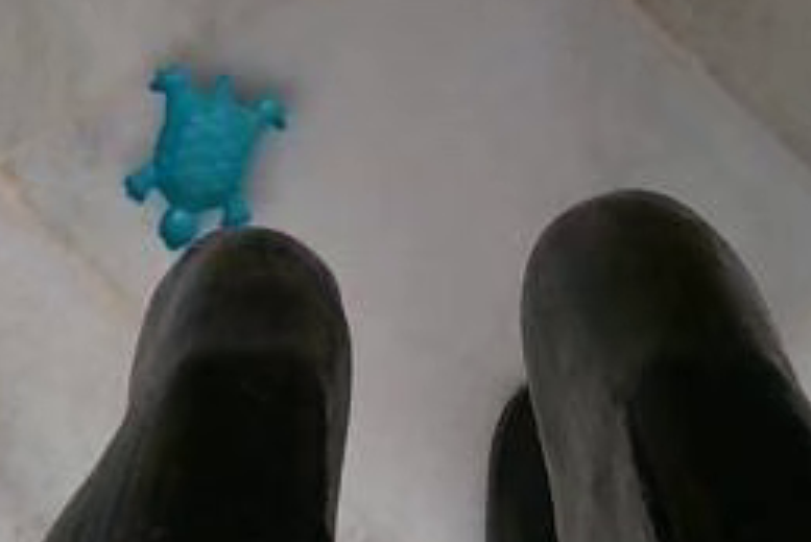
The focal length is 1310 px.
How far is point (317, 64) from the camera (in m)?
0.66
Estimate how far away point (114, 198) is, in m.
0.66
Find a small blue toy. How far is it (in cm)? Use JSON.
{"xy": [211, 133], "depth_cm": 66.2}
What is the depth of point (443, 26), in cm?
66.1
